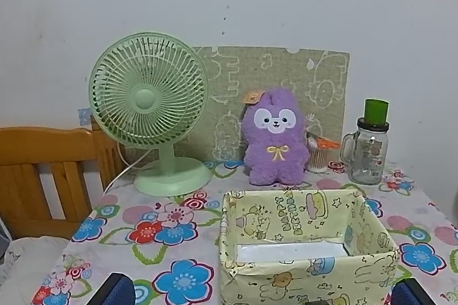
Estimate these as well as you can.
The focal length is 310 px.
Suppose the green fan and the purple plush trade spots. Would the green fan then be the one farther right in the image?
Yes

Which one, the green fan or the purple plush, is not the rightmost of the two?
The green fan

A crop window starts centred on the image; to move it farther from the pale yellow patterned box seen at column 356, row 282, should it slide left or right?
Left

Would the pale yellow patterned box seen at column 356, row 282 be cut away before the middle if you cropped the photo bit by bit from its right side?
Yes

